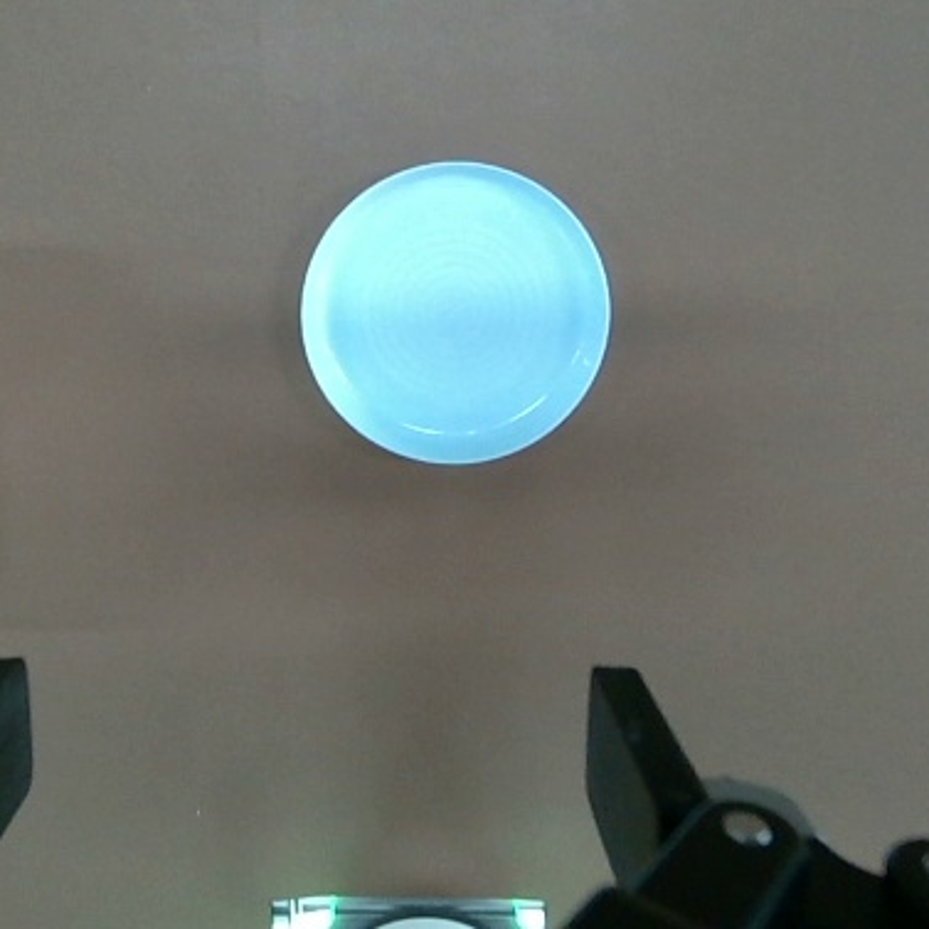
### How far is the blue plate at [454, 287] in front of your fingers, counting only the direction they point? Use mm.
424 mm.

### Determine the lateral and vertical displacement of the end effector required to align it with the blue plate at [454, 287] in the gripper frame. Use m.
Right by 0.059 m and up by 0.044 m.

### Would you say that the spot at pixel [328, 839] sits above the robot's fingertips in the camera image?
No.

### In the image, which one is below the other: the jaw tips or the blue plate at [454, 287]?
The jaw tips.

